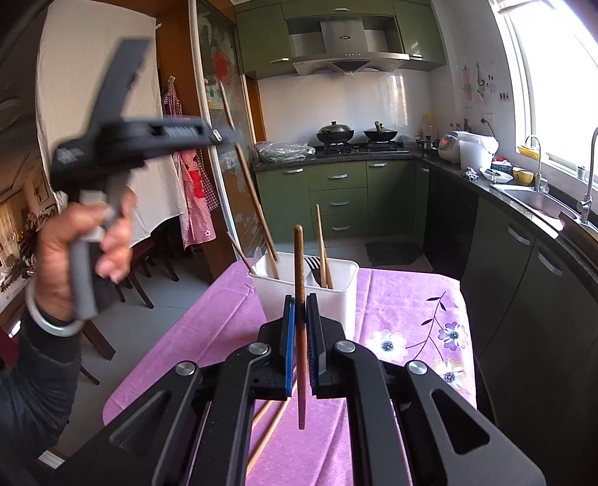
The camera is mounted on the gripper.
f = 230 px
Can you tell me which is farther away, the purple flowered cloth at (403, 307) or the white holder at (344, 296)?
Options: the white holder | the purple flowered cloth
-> the purple flowered cloth
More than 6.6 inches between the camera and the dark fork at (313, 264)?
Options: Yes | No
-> Yes
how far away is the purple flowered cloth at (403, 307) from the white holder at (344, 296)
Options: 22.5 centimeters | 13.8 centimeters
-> 22.5 centimeters
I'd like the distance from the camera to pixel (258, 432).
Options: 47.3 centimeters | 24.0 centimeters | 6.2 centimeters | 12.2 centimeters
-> 24.0 centimeters
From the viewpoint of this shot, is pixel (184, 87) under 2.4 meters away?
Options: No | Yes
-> Yes
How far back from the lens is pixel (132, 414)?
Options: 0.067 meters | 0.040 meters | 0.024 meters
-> 0.040 meters
